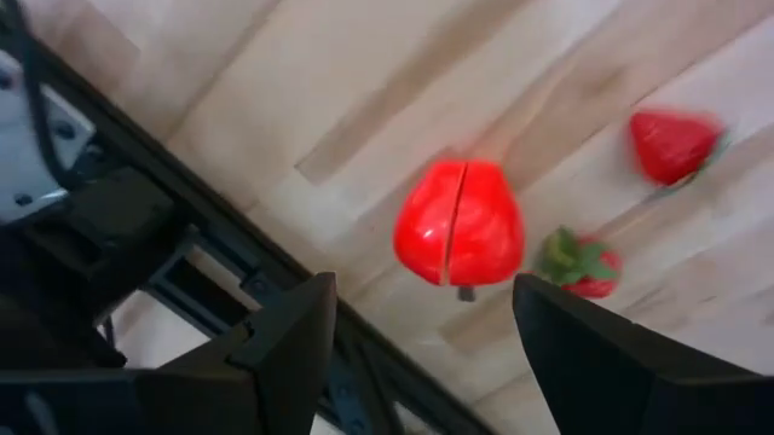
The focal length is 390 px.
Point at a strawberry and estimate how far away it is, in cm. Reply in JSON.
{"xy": [675, 137], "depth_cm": 17.0}
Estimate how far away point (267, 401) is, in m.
0.062
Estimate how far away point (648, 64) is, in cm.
17.5
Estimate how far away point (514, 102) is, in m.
0.187
